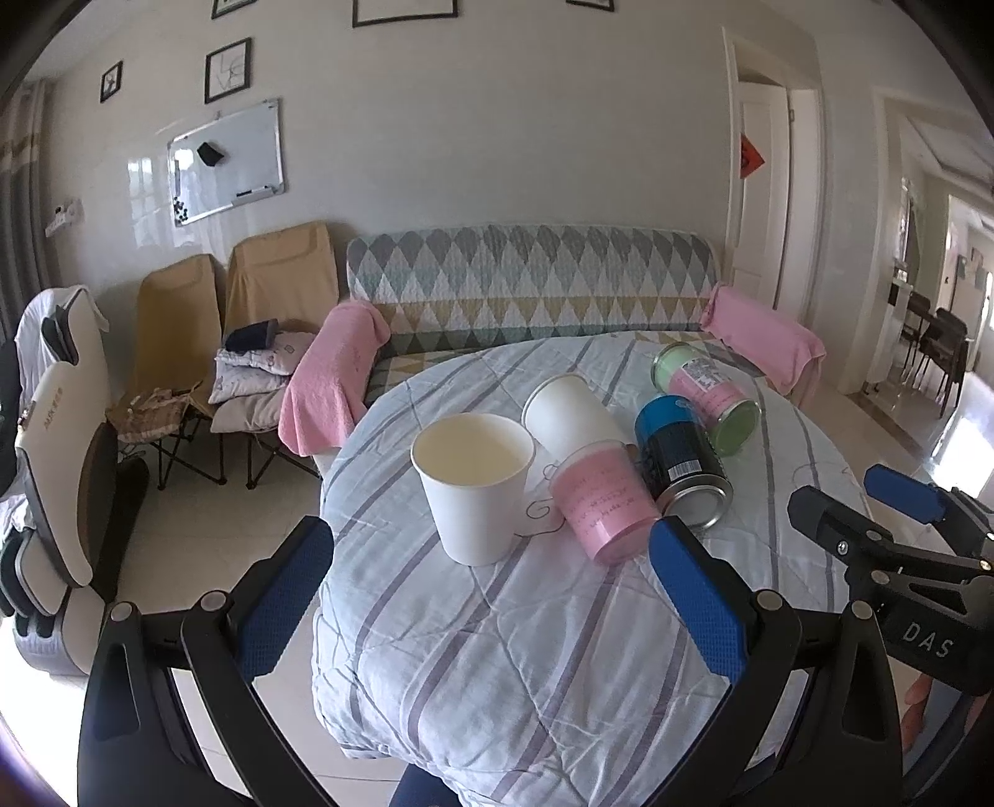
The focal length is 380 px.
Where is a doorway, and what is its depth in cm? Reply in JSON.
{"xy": [764, 185], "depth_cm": 182.3}
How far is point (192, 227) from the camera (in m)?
1.164
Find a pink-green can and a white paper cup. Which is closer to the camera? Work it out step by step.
Pink-green can: at (712, 394), depth ≈ 32.2 cm
White paper cup: at (474, 488), depth ≈ 19.8 cm
Compare the depths: 19.8 < 32.2
Closer: white paper cup
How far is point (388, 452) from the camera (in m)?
0.354
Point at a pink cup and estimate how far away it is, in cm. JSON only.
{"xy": [602, 496], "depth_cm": 23.2}
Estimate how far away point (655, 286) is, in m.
1.434
